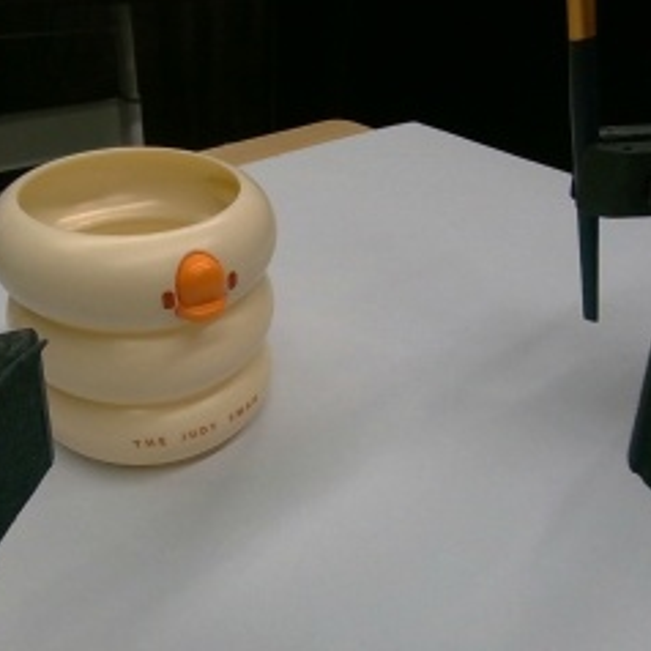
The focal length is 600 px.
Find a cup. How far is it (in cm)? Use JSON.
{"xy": [135, 310], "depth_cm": 18.5}
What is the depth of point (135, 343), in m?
0.197
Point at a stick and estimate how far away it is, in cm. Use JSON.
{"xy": [589, 258], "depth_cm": 21.6}
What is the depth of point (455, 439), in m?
0.256
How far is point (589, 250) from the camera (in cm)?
21.4
